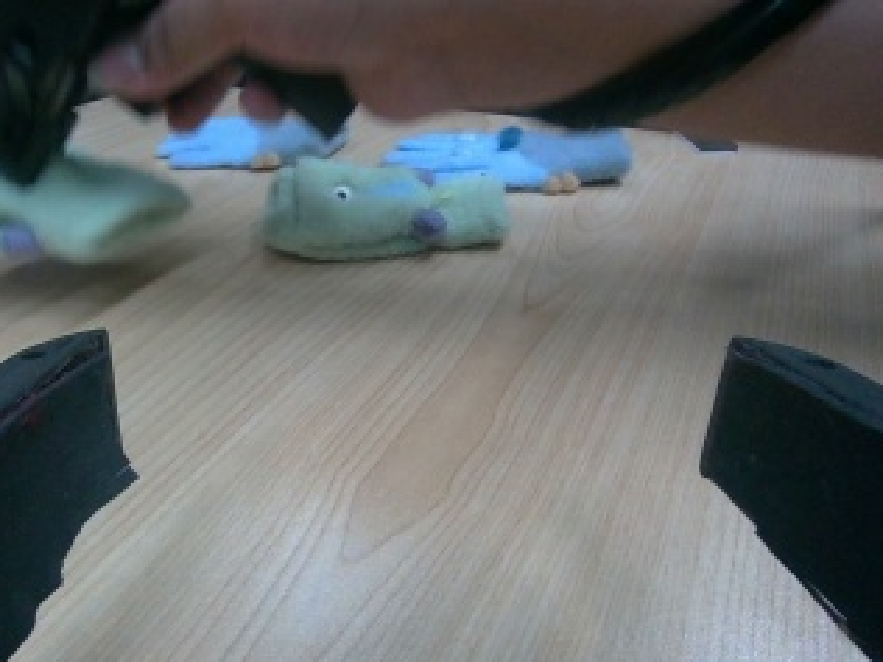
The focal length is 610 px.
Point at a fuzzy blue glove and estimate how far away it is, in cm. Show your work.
Pixel: (540, 160)
Opposite edges: (393, 151), (630, 164)
Span in pixels = √((630 - 393)² + (164 - 151)²) = 237 px
Physical span ≈ 13.5 cm
Distance from the camera = focal length × physical span / span in pixels = 610 × 13.5 / 237 = 34.7 cm
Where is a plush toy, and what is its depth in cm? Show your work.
Pixel: (347, 213)
Opposite edges: (266, 209), (504, 209)
Span in pixels = 504 - 266 = 238 px
Physical span ≈ 11.0 cm
Distance from the camera = focal length × physical span / span in pixels = 610 × 11.0 / 238 = 28.2 cm
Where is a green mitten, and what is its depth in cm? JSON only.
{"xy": [96, 208], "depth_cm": 23.5}
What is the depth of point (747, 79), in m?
0.18
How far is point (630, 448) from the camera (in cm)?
17.4
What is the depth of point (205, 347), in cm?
22.8
